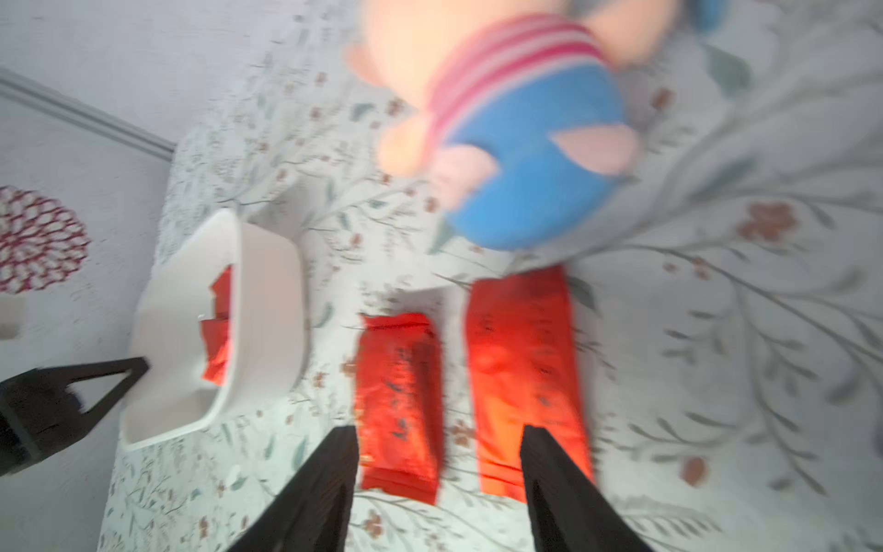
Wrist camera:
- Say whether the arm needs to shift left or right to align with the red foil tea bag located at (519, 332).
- Right!
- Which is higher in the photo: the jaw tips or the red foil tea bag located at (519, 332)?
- The red foil tea bag located at (519, 332) is higher in the photo.
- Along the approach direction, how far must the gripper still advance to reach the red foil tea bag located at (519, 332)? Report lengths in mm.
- About 60 mm.
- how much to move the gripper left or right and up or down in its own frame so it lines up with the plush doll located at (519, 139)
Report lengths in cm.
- The alignment correction needed for the plush doll located at (519, 139) in the gripper frame is 2.9 cm right and 7.8 cm up.
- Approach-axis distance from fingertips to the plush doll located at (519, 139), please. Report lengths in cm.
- The plush doll located at (519, 139) is 5.8 cm ahead.
